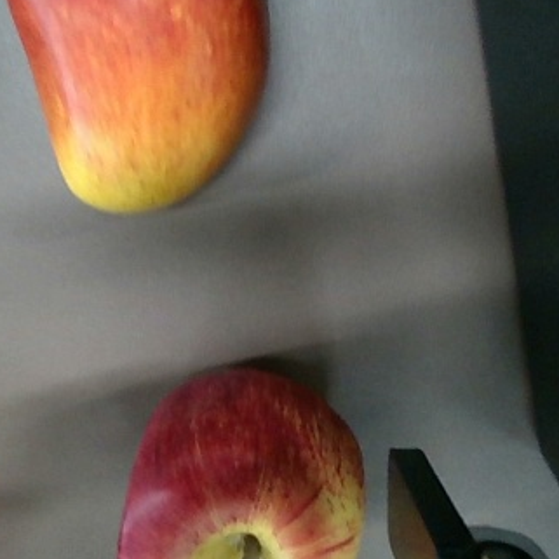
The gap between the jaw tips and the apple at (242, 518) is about 1.8 cm.
